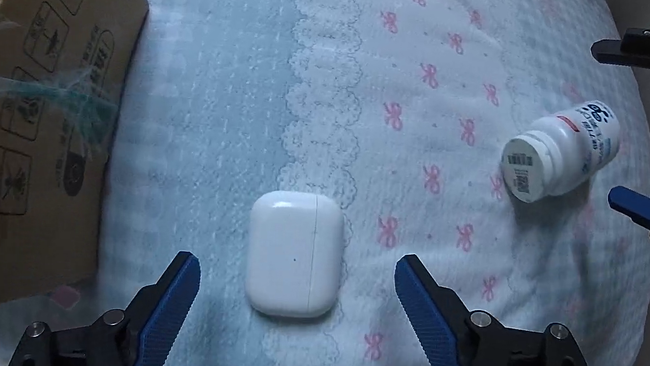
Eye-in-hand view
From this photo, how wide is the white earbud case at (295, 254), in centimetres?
4.1 centimeters
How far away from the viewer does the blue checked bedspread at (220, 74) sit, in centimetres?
14.4 centimeters
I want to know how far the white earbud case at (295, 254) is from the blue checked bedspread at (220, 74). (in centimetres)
9.5 centimeters
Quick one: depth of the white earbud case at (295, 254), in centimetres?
12.5 centimeters
